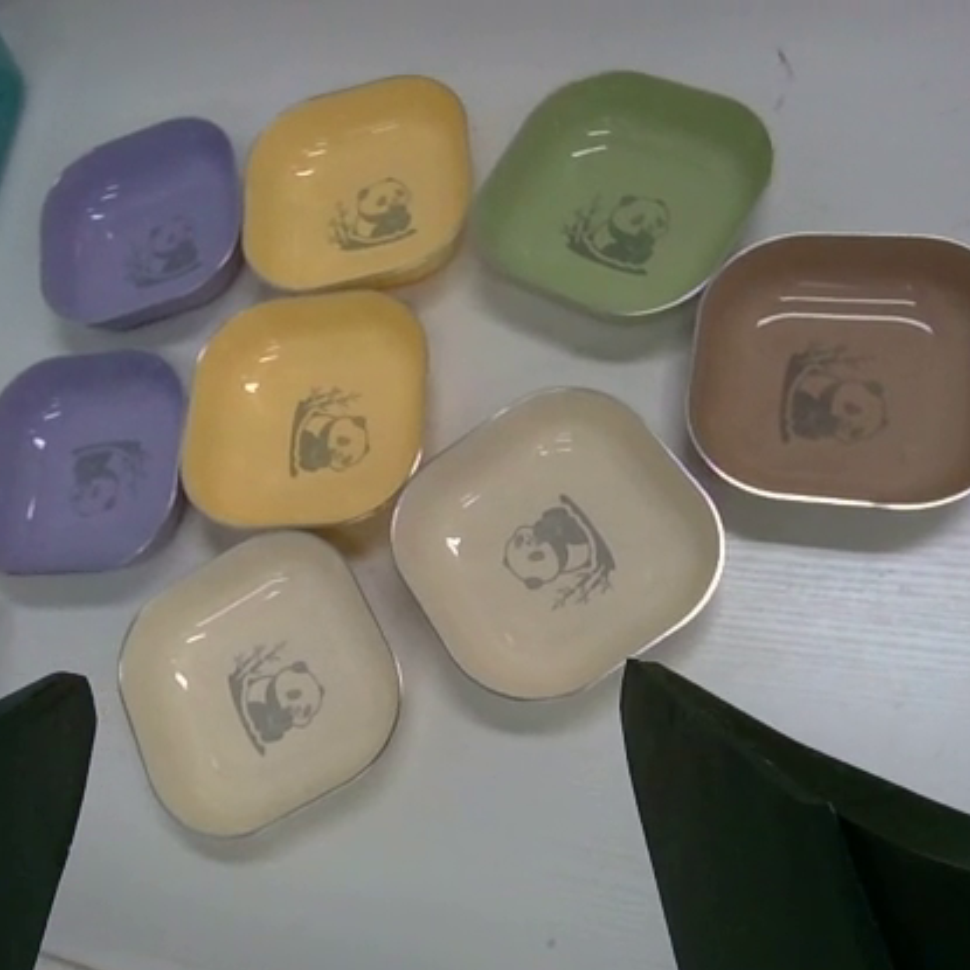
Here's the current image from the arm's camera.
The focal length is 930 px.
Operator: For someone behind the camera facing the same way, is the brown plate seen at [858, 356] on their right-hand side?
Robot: yes
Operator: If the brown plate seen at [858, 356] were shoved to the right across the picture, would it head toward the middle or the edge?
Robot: the edge
